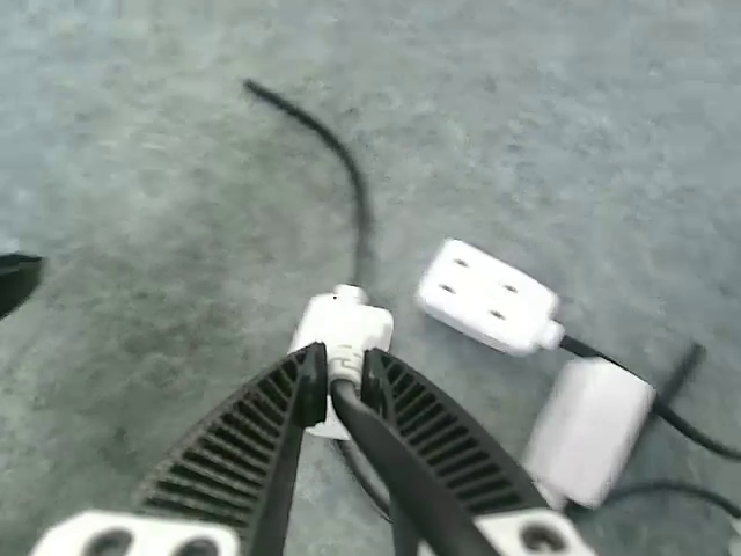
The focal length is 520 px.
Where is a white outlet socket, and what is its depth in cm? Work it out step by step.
Position in the image: (486, 295)
Opposite edges: (428, 269), (561, 338)
Apparent span = sqrt((561 - 428)**2 + (338 - 269)**2) = 150 px
Actual span ~ 6.0 cm
Depth = focal length * actual span / apparent span = 520 * 6.0 / 150 = 20.8 cm
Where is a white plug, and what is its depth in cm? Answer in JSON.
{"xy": [344, 324], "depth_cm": 14.8}
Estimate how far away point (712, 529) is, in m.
0.199
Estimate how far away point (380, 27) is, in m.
0.261
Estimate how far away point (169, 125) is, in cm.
24.2
